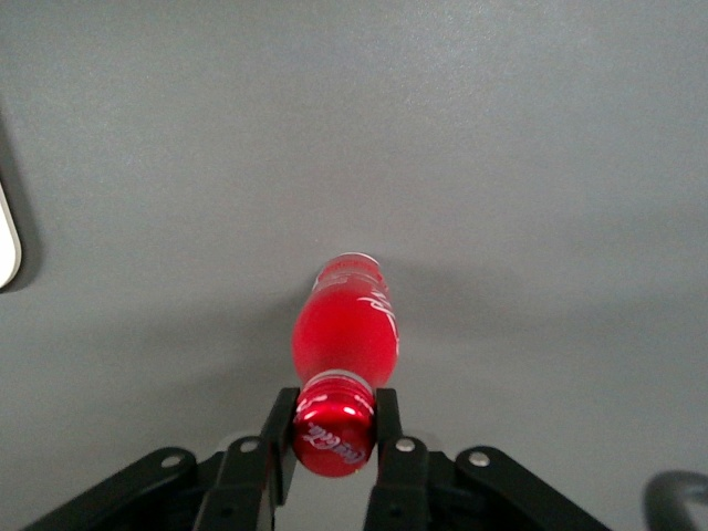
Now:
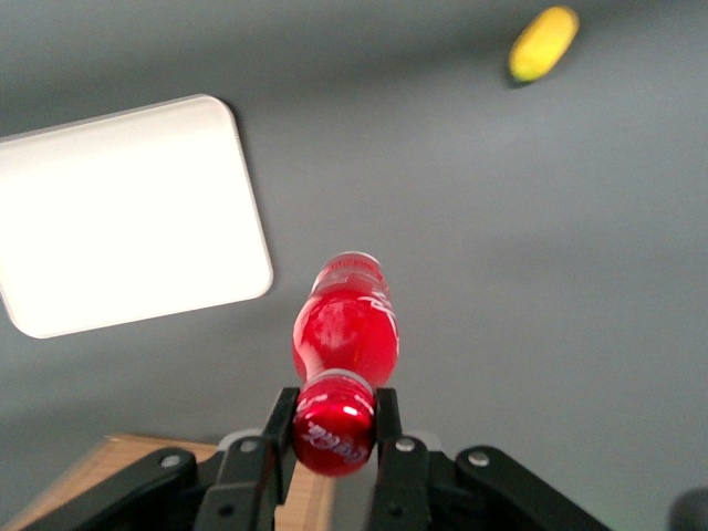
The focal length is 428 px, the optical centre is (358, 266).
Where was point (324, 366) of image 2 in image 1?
moved
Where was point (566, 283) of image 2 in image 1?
[588, 285]
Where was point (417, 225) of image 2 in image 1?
[308, 158]
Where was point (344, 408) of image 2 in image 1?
moved
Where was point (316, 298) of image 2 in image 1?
moved
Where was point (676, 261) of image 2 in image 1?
out of view
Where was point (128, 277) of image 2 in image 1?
out of view
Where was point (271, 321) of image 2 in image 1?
[29, 336]
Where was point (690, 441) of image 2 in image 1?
out of view
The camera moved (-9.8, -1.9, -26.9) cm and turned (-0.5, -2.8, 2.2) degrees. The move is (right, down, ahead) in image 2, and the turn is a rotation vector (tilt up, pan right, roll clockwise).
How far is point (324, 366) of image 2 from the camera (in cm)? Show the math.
In image 1: it moved, so can't triangulate
Estimated depth ≈ 16.2 cm
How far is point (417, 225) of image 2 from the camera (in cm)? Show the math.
In image 1: (308, 158)
Lens distortion: small
With the camera's turn undone = (308, 158) rotated by (0.5, 2.8, -2.2) degrees = (325, 156)
Disparity in x = 325 - 417 = -92 px
Pixels from centre = 325 - 358 = -33 px
Depth = (focal length · move right - pixels from centre · move ahead) / disparity = (428 · (-9.8) - (-33) · (-26.9)) / (-92) = (-4194.4 - 887.7) / (-92) = -5082.1 / (-92) = 55.2 cm
